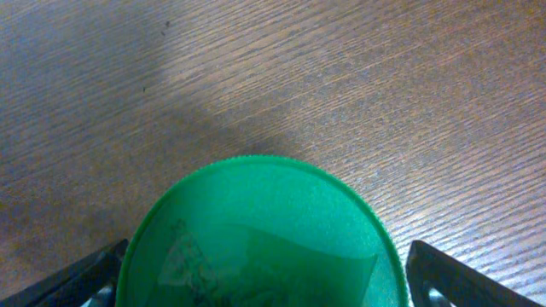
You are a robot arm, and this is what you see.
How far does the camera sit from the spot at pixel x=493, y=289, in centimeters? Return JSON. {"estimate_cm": 6.2}
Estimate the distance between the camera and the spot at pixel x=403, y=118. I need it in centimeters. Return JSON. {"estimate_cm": 15.3}
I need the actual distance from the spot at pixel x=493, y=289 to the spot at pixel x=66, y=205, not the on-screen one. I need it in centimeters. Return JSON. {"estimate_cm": 19.1}
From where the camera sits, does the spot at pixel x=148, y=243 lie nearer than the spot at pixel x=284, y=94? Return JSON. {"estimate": true}
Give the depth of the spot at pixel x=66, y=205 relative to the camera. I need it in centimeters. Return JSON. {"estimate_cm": 15.6}
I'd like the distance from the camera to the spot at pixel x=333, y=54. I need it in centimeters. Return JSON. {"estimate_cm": 16.3}
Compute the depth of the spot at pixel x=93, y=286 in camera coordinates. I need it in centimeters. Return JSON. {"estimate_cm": 7.5}
